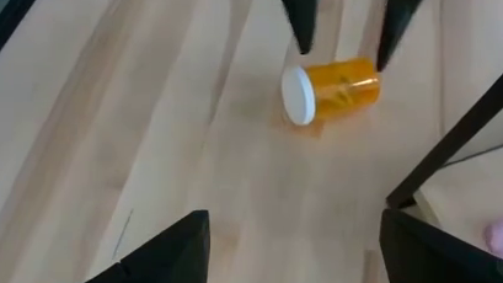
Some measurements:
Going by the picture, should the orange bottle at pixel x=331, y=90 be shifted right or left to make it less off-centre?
left
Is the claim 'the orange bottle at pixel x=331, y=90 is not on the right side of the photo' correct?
no
